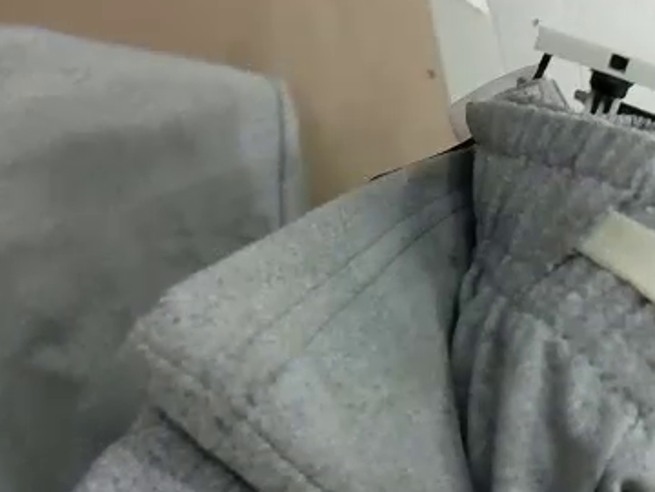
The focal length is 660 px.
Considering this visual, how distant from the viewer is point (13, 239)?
19.0 cm

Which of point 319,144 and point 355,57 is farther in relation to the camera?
point 355,57

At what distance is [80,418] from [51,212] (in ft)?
0.224

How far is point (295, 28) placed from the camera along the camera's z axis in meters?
0.394

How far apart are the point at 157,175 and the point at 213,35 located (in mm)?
92

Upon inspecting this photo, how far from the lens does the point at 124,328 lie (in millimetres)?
229

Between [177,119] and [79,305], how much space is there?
0.101m

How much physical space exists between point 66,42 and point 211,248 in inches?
4.30

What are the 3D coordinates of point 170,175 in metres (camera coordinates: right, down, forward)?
(-0.065, -0.029, 0.266)

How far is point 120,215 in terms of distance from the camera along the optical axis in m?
0.236

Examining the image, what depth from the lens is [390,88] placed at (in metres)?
0.541

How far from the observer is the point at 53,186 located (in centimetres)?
20.8

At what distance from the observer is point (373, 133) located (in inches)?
19.20

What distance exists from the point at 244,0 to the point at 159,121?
117 millimetres

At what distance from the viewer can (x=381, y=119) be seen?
50.9 centimetres

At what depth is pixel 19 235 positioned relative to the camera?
0.192m

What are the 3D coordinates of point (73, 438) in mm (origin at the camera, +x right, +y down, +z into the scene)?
(-83, 62, 198)

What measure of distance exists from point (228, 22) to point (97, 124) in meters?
0.123

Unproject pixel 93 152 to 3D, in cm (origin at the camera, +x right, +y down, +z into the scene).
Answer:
(-8.5, -3.4, 22.8)
